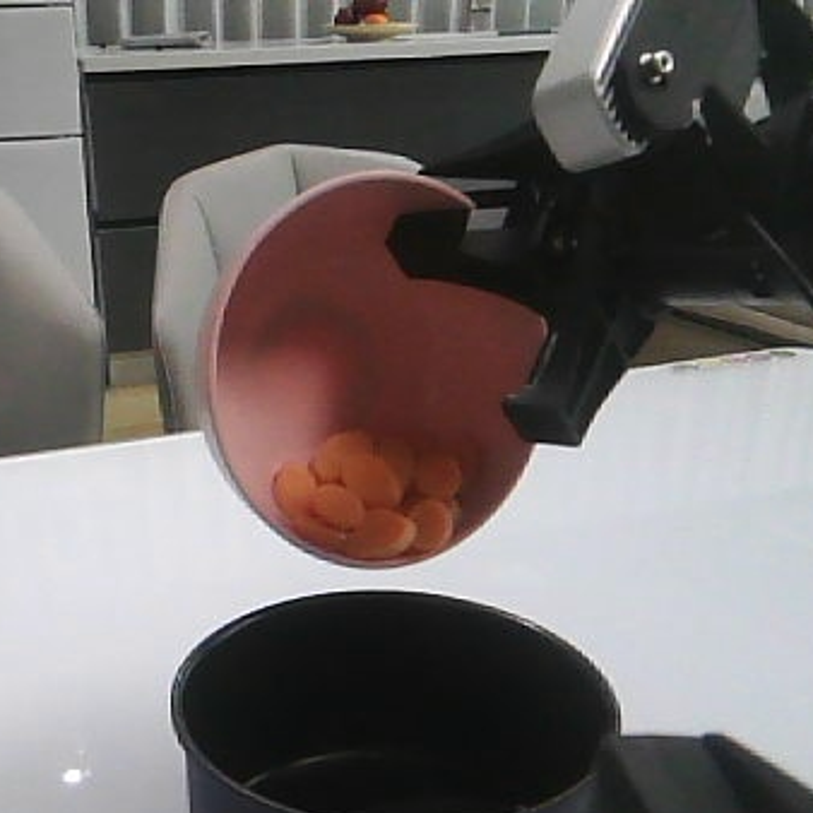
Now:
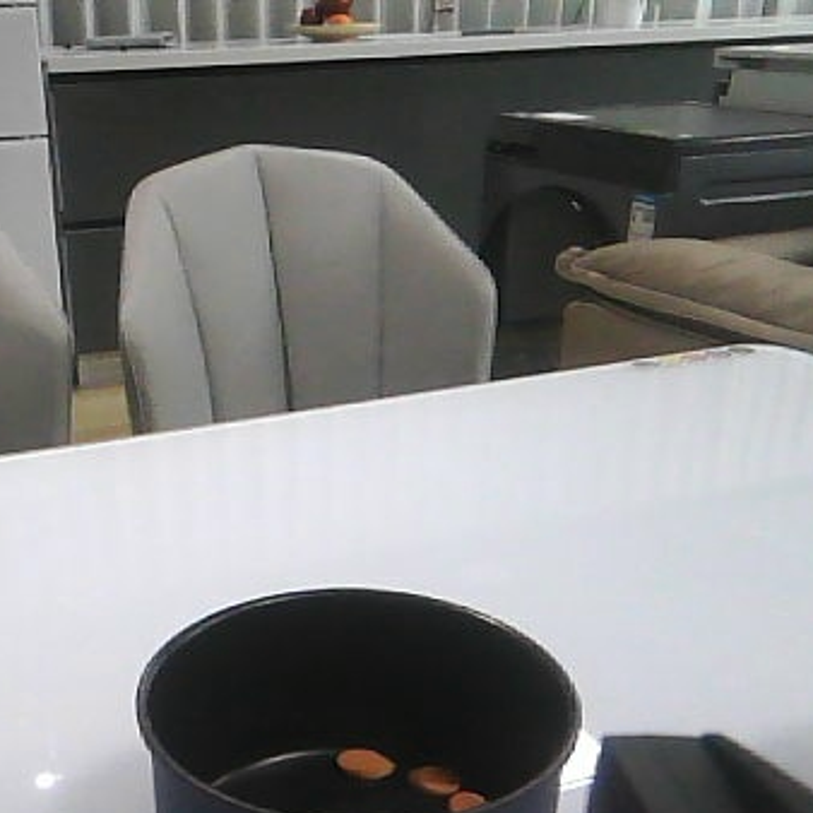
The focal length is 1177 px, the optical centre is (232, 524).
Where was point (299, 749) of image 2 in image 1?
[334, 750]
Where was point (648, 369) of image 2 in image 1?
[686, 371]
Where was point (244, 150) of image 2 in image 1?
[279, 149]
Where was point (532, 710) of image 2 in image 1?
[569, 715]
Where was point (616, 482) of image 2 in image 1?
[654, 485]
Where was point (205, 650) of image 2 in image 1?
[239, 651]
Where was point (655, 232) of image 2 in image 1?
hidden
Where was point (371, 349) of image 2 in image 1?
hidden
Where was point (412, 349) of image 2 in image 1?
hidden
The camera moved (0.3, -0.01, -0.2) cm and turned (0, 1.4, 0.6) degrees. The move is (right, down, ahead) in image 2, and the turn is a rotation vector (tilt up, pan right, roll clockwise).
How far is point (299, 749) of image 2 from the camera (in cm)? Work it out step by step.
Same point in image 1: (334, 750)
Lens distortion: small
With the camera's turn undone = (334, 750) rotated by (0, -1.4, -0.6) degrees = (307, 749)
Parallax in x = 307 - 299 = 8 px, too small to triangulate
Depth ≈ 54.7 cm
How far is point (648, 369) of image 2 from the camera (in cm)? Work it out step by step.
Same point in image 1: (686, 371)
Lens distortion: small
With the camera's turn undone = (686, 371) rotated by (0, -1.4, -0.6) degrees = (652, 368)
Parallax in x = 652 - 648 = 4 px, too small to triangulate
Depth ≈ 110.1 cm
